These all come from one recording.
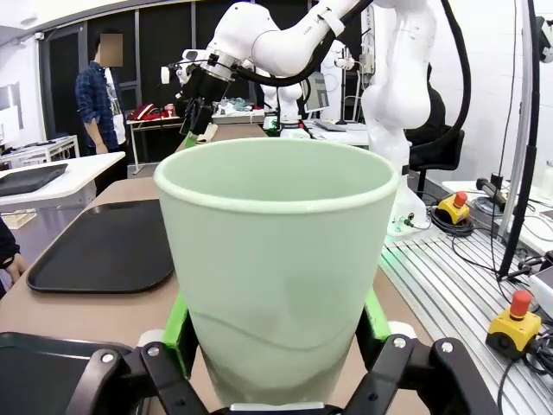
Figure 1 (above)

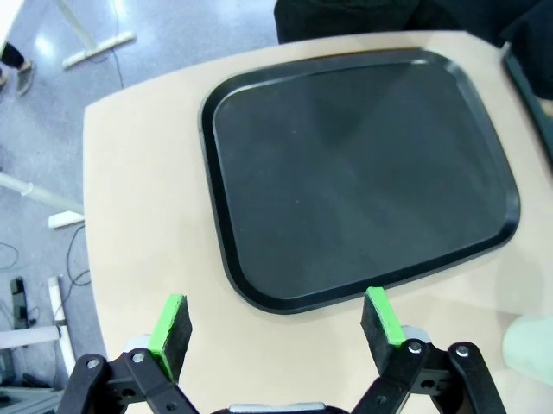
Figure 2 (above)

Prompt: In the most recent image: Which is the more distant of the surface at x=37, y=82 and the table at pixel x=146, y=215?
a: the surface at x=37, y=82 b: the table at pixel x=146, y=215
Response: a: the surface at x=37, y=82

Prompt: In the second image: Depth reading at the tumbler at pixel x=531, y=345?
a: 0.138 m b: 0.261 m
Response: b: 0.261 m

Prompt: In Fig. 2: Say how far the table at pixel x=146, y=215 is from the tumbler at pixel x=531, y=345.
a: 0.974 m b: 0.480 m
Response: b: 0.480 m

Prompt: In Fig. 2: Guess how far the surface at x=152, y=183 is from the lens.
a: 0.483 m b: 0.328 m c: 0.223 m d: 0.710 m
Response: b: 0.328 m

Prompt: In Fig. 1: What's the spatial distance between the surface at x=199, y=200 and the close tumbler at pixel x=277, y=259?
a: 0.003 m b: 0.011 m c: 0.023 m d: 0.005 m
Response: c: 0.023 m

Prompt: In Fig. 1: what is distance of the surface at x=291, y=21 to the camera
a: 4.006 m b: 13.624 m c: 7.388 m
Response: a: 4.006 m

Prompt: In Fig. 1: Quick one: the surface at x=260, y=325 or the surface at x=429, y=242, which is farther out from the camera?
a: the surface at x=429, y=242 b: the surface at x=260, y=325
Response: a: the surface at x=429, y=242

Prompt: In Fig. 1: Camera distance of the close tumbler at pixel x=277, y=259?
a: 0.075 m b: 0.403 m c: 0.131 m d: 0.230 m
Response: a: 0.075 m

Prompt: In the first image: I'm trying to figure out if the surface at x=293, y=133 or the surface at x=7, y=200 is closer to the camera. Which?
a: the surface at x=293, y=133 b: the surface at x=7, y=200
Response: b: the surface at x=7, y=200

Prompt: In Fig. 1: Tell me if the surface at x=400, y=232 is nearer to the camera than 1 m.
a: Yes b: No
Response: a: Yes

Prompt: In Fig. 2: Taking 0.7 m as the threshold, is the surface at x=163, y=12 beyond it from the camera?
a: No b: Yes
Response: b: Yes

